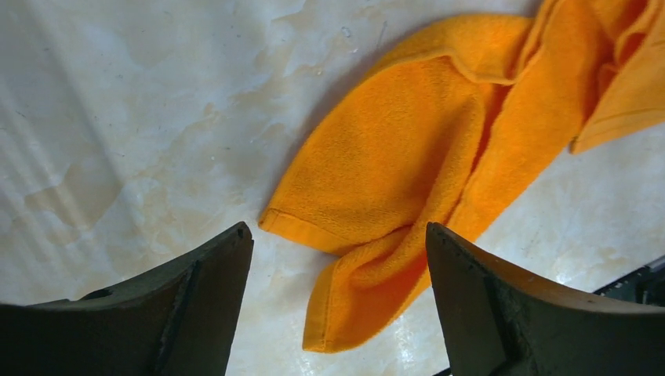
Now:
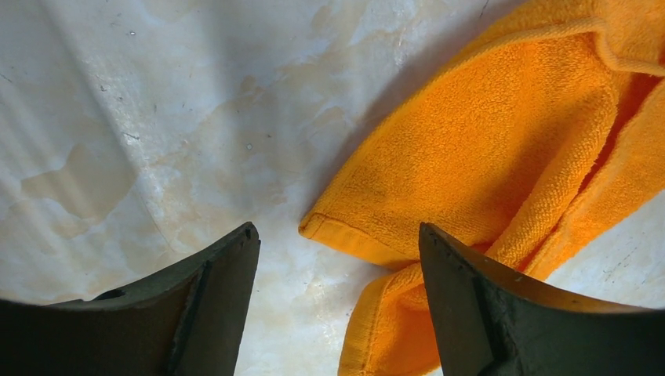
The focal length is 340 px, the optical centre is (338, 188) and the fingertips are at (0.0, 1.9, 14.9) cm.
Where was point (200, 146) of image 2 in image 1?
[173, 159]
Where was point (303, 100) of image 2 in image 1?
[252, 119]
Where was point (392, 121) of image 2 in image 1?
[321, 130]
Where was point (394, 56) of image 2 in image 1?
[317, 82]
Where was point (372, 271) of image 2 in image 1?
[324, 258]
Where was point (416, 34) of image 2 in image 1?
[332, 66]
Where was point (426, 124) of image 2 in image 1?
[349, 131]
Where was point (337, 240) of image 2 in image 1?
[291, 232]
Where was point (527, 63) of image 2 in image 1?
[416, 82]
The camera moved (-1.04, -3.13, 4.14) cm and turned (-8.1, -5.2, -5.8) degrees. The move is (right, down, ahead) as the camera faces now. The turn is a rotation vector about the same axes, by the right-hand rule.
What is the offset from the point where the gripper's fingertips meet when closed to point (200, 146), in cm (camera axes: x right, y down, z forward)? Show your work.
Match in image 1: (173, 159)
Lens distortion: small
With the camera's turn undone = (173, 159) rotated by (8.1, 5.2, 5.8) degrees = (212, 97)
Parallax in y = 97 - 146 = -49 px
Pixels from centre = 97 - 188 = -91 px
Depth = (focal length × move down - pixels from centre × move ahead) / parallax = (340 × (-3.13) - (-91) × 4.14) / (-49) = (-1064.2 - (-376.74)) / (-49) = -687.46 / (-49) = 14.0 cm
Right of the camera = (x - centre x) × depth / focal length = (200 - 338) × 14.0 / 340 = -5.7 cm
Down from the camera = (y - centre y) × depth / focal length = (146 - 188) × 14.0 / 340 = -1.7 cm
From the fingertips = (right, down, depth) - fingertips = (-5.7, -1.7, 14.0) - (0.0, 1.9, 14.9) = (-5.7, -3.6, -0.9) cm
Between the fingers? no
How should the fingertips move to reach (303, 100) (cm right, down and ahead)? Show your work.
Match in image 1: (252, 119)
Lens distortion: small
With the camera's turn undone = (252, 119) rotated by (8.1, 5.2, 5.8) degrees = (291, 62)
Parallax in y = 62 - 100 = -38 px
Pixels from centre = 62 - 188 = -126 px
Depth = (focal length × move down - pixels from centre × move ahead) / parallax = (340 × (-3.13) - (-126) × 4.14) / (-38) = (-1064.2 - (-521.64)) / (-38) = -542.56 / (-38) = 14.3 cm
Right of the camera = (x - centre x) × depth / focal length = (303 - 338) × 14.3 / 340 = -1.5 cm
Down from the camera = (y - centre y) × depth / focal length = (100 - 188) × 14.3 / 340 = -3.7 cm
From the fingertips = (right, down, depth) - fingertips = (-1.5, -3.7, 14.3) - (0.0, 1.9, 14.9) = (-1.5, -5.6, -0.6) cm
Between the fingers? no
